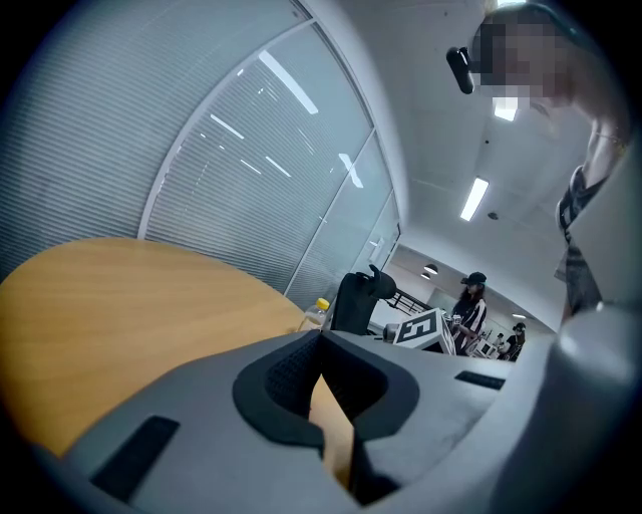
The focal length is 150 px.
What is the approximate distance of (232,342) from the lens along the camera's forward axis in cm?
32.4

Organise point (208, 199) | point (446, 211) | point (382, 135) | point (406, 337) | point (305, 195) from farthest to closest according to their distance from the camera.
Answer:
point (446, 211)
point (382, 135)
point (305, 195)
point (208, 199)
point (406, 337)

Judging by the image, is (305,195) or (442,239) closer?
(305,195)

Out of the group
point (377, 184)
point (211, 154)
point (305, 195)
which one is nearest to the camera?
point (211, 154)

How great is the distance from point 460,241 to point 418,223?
1.16 metres

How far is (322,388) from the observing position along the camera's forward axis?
1.129 ft

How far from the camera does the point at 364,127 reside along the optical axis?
1.12 metres

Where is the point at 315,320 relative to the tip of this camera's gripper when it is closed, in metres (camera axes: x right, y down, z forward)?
(-0.022, 0.141, 0.344)

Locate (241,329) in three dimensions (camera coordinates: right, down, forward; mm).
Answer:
(-227, 206, 386)

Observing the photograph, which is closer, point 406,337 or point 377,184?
point 406,337

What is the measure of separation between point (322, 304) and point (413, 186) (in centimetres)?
346.4

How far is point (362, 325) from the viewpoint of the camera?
2.790 ft

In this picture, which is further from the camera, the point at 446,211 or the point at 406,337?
the point at 446,211

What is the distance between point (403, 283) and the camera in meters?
4.70

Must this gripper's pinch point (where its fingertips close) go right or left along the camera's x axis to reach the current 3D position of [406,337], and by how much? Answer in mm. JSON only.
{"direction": "right", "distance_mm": 95}

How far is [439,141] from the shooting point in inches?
66.24

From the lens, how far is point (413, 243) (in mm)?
3485

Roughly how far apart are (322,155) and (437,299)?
520.9 centimetres

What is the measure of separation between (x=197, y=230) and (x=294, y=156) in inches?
28.14

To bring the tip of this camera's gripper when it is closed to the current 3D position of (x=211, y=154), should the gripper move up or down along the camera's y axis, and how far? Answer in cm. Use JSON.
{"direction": "up", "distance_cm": 54.3}

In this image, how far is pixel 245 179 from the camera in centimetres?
71.4

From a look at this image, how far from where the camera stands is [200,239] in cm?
67.3

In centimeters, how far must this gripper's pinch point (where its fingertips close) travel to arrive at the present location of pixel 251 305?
51.2

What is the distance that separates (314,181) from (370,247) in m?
1.65

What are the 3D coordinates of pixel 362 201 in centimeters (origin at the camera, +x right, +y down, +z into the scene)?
(48.3, -65.0, 162.0)

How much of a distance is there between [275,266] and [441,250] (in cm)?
388.3

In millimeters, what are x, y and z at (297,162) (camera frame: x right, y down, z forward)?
(-146, -625, 878)
